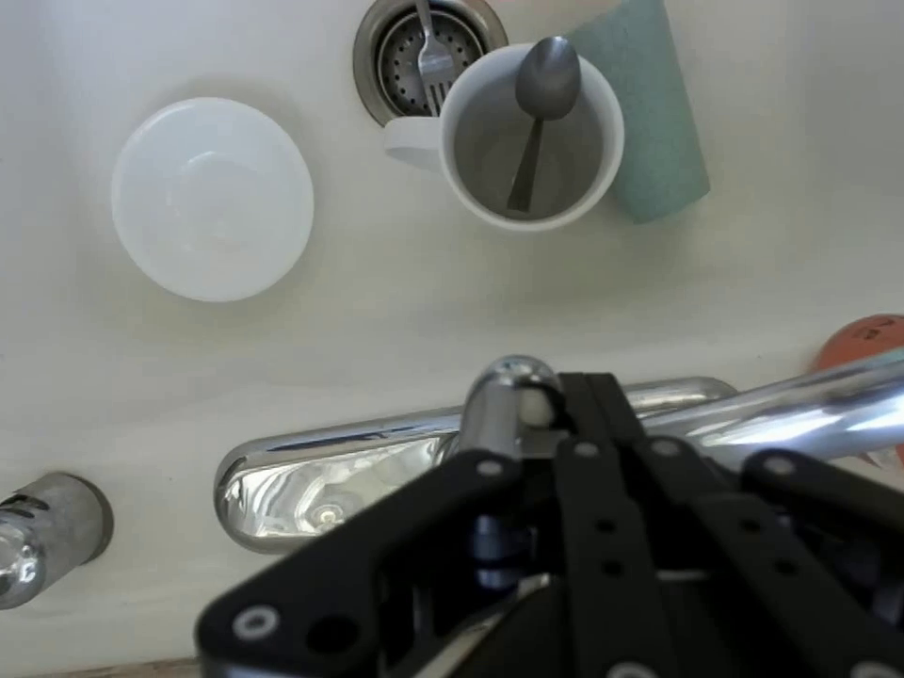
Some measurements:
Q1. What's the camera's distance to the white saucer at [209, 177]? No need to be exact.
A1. ~0.49 metres

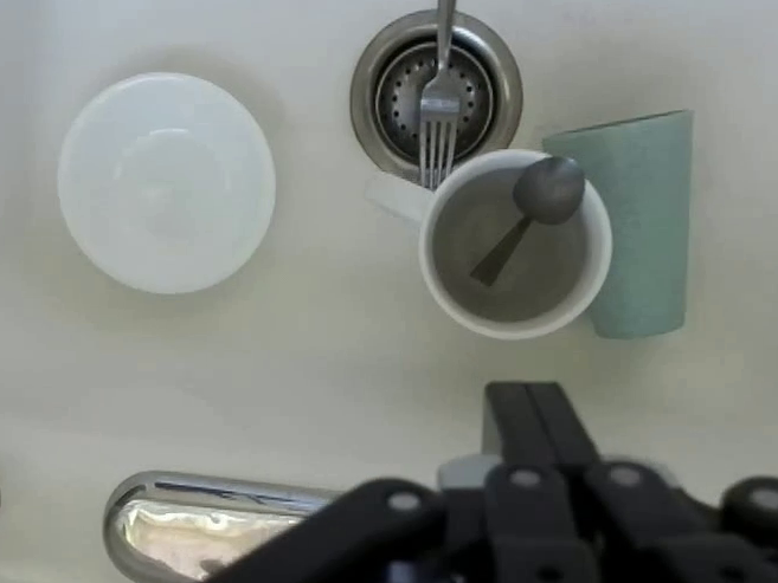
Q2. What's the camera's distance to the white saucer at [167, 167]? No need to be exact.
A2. ~0.56 metres

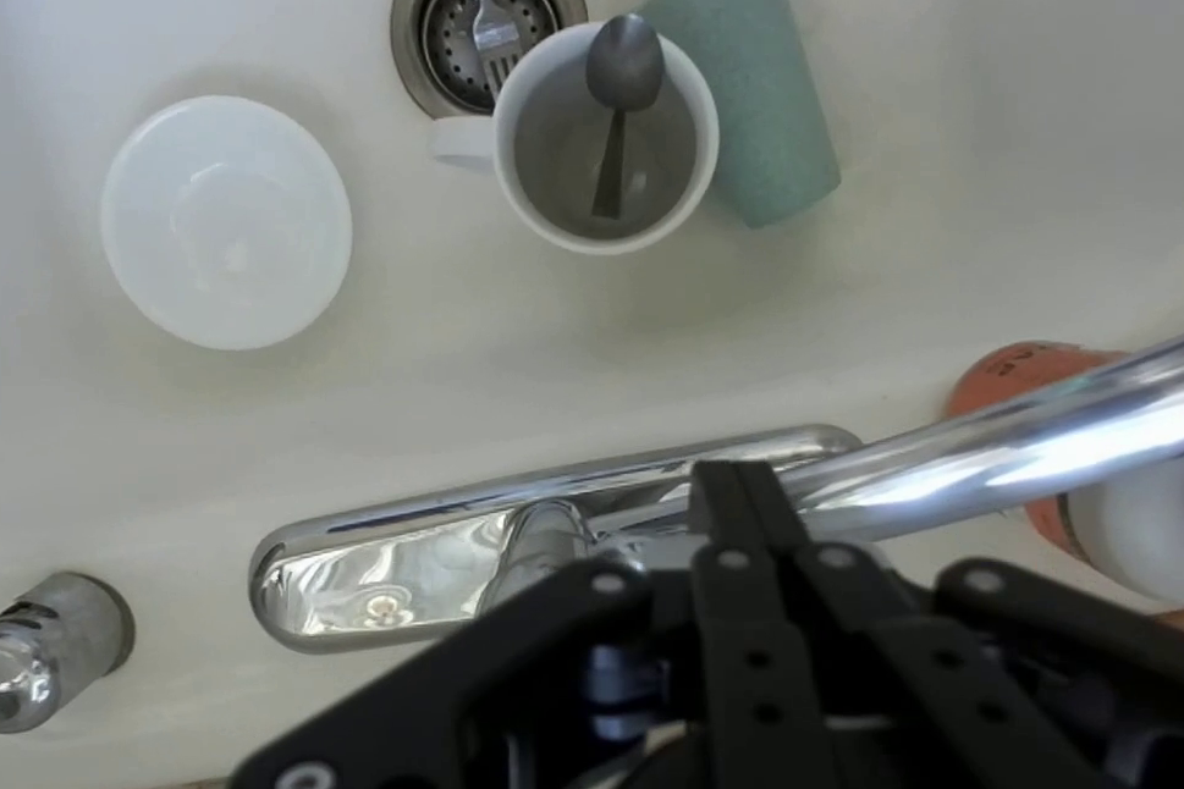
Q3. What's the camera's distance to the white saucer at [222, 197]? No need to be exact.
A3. ~0.51 metres

